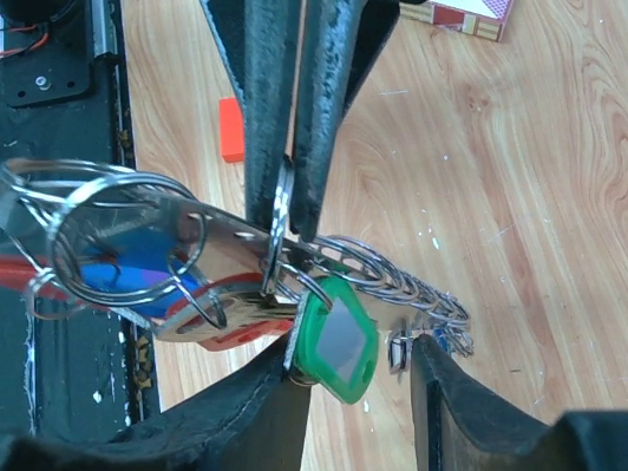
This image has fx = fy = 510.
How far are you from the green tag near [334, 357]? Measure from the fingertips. 3.3cm
